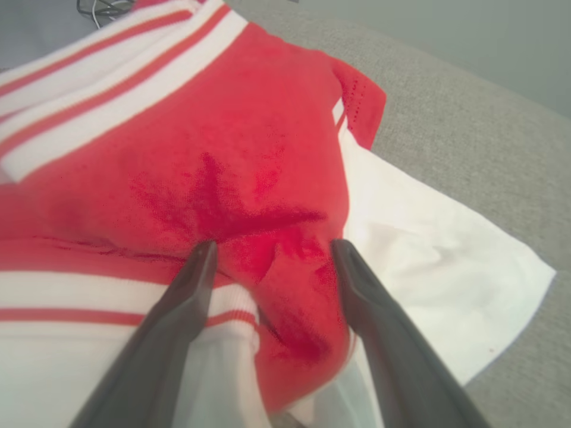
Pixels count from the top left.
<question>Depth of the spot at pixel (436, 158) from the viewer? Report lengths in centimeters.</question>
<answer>about 14.7 centimeters</answer>
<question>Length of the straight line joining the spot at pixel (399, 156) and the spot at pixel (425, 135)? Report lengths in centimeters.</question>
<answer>about 2.5 centimeters</answer>
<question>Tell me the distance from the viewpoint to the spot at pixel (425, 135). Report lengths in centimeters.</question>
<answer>about 15.4 centimeters</answer>
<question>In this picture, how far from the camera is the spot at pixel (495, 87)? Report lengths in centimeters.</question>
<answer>about 19.8 centimeters</answer>
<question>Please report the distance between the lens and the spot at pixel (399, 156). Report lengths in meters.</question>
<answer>about 0.143 meters</answer>
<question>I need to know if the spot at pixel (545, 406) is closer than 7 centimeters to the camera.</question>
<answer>no</answer>
